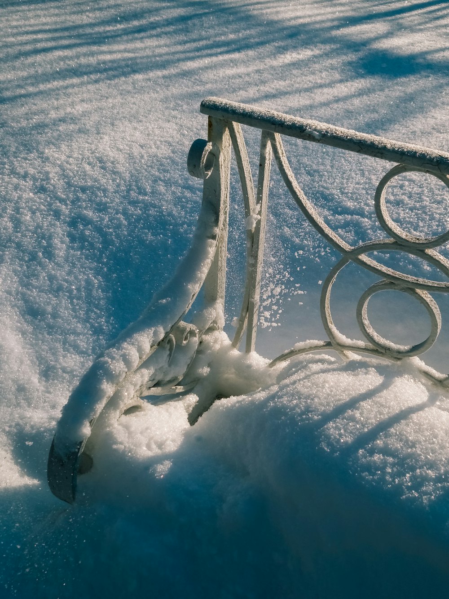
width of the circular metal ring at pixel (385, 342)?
It measures about 11.5 centimeters.
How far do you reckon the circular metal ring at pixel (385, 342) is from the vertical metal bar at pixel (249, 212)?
Estimated: 26.1 centimeters.
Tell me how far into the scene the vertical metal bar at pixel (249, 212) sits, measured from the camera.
I'd estimate 96.5 centimeters.
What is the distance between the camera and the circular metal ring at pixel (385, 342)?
The circular metal ring at pixel (385, 342) sits about 93.5 centimeters away.
